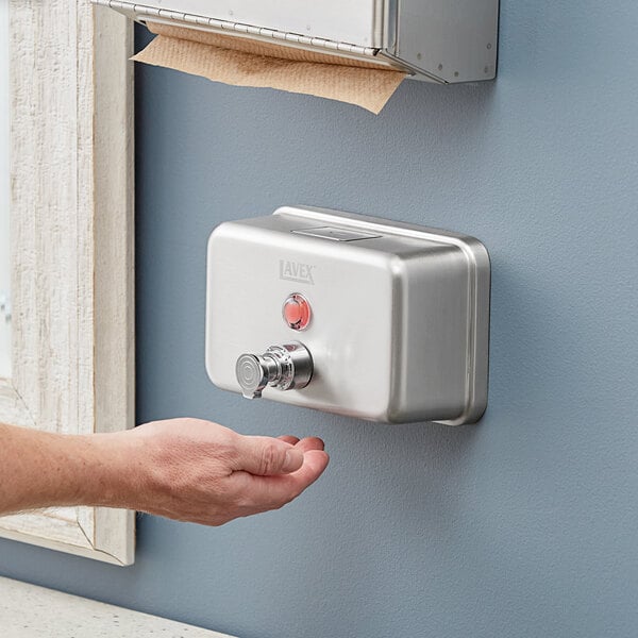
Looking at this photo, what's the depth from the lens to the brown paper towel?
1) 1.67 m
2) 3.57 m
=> 1) 1.67 m
